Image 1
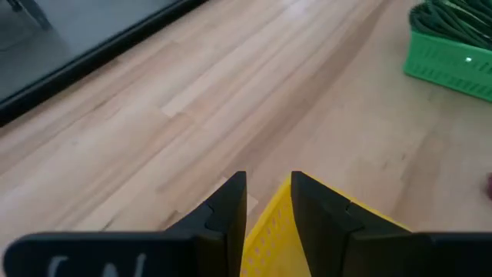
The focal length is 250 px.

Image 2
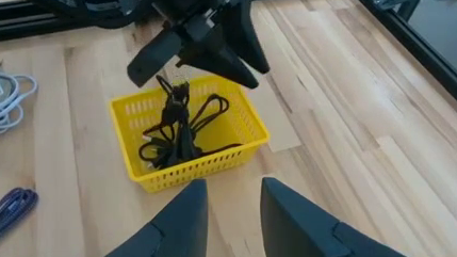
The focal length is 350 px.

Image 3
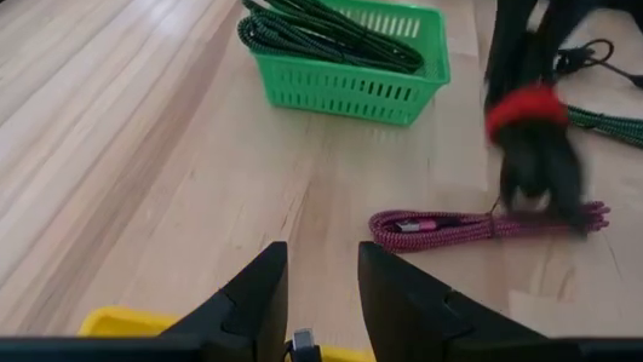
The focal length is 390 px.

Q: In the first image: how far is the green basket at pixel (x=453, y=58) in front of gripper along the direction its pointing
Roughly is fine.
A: 167 mm
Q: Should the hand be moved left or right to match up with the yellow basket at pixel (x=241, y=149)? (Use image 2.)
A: right
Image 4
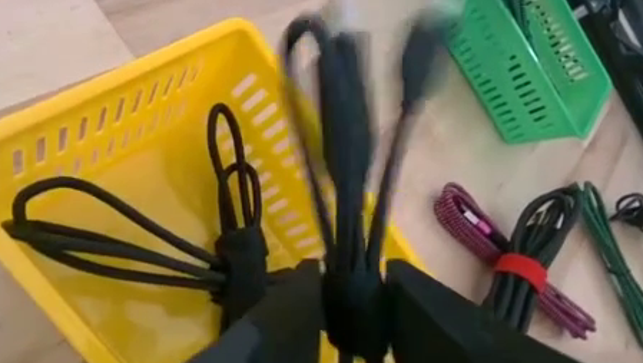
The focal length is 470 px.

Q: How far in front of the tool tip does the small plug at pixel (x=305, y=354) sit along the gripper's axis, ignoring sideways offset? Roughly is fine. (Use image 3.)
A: 28 mm
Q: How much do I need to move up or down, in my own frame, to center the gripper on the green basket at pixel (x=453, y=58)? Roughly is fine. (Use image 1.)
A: 49 mm up
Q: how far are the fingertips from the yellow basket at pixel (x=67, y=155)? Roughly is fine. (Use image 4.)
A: 103 mm
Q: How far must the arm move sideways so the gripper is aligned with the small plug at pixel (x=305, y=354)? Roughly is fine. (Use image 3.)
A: 4 mm to the left
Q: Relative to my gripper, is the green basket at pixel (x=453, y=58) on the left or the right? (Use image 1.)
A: right
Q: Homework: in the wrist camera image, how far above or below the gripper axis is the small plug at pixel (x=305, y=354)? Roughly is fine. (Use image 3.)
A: 57 mm down
